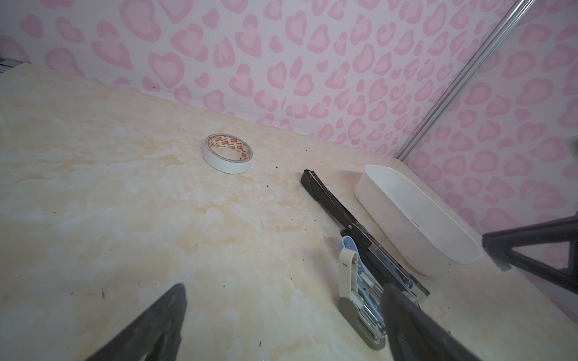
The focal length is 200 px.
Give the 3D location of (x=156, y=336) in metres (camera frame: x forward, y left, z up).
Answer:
(0.073, 0.045, -0.053)

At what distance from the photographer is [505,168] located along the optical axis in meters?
0.62

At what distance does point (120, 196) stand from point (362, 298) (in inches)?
13.09

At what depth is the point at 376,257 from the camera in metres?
0.33

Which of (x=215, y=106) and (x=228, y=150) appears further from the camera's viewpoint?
(x=215, y=106)

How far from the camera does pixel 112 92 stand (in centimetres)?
41.4

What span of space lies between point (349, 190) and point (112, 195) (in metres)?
0.45

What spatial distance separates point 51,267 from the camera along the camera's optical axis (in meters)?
0.18

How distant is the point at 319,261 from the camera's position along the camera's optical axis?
30.2cm

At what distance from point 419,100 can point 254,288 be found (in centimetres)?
83.9

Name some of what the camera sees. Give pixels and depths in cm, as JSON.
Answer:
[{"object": "beige stapler", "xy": [347, 274], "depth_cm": 24.4}]

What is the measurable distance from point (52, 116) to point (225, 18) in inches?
14.21

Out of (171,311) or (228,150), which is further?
(228,150)

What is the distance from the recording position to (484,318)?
0.35 m

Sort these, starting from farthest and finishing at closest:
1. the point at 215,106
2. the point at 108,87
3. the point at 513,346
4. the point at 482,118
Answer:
the point at 482,118 > the point at 215,106 > the point at 108,87 > the point at 513,346

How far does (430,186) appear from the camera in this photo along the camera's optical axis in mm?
793

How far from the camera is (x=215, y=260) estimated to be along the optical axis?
0.798ft

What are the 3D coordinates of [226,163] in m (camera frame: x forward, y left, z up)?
(0.356, 0.097, 0.027)
